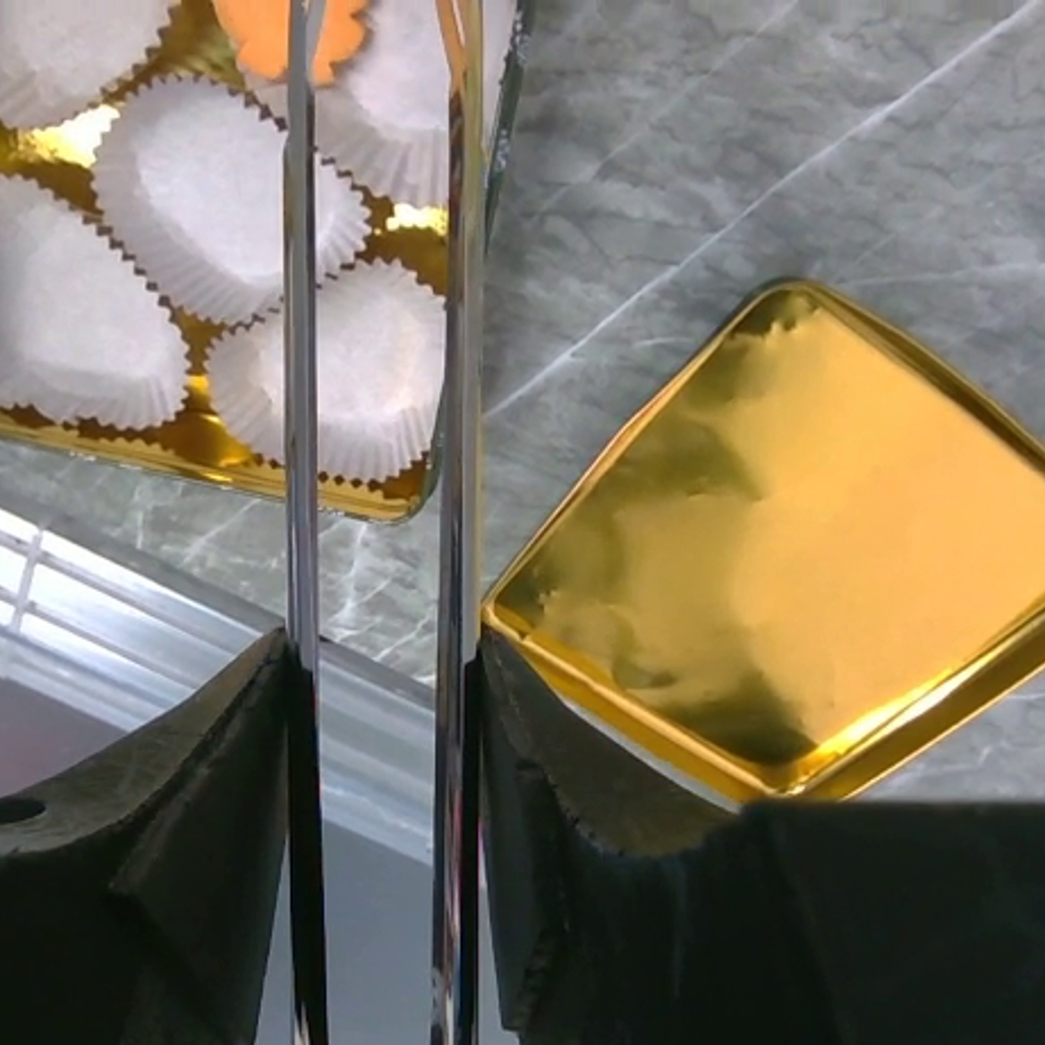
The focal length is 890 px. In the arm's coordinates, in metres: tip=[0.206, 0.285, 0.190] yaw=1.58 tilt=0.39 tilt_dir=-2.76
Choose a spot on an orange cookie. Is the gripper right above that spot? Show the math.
Orange cookie: pixel (259, 44)
Going straight down, the gripper lands at: (483, 336)
Offset right in the picture ≈ -0.060 m
Offset up in the picture ≈ 0.088 m
Picture right, in the arm's axes = (cos(yaw), sin(yaw)) = (cos(1.58), sin(1.58)) = (-0.009, 1.000)
Picture up, in the arm's axes = (-sin(yaw), cos(yaw)) = (-1.000, -0.009)
Move = offset right × picture right + offset up × picture up = -0.060 × (-0.009, 1.000) + 0.088 × (-1.000, -0.009) = (-0.087, -0.061) m
New position = tip + move = (0.206, 0.285) + (-0.087, -0.061) = (0.119, 0.224) m
Length of the move = √((-0.087)² + (-0.061)²) = 0.106 m
Lined up (within 0.02 m)? 0.106 ≥ 0.02, so no
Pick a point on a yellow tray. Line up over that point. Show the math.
Yellow tray: pixel (819, 554)
Going straight down, the gripper lands at: (483, 336)
Offset right in the picture ≈ 0.126 m
Offset up in the picture ≈ -0.077 m
Picture right, in the arm's axes = (cos(yaw), sin(yaw)) = (cos(1.58), sin(1.58)) = (-0.009, 1.000)
Picture up, in the arm's axes = (-sin(yaw), cos(yaw)) = (-1.000, -0.009)
Move = offset right × picture right + offset up × picture up = 0.126 × (-0.009, 1.000) + (-0.077) × (-1.000, -0.009) = (0.076, 0.127) m
New position = tip + move = (0.206, 0.285) + (0.076, 0.127) = (0.282, 0.412) m
Length of the move = √(0.076² + 0.127²) = 0.148 m
Already lined up (within 0.02 m)? 0.148 ≥ 0.02, so no
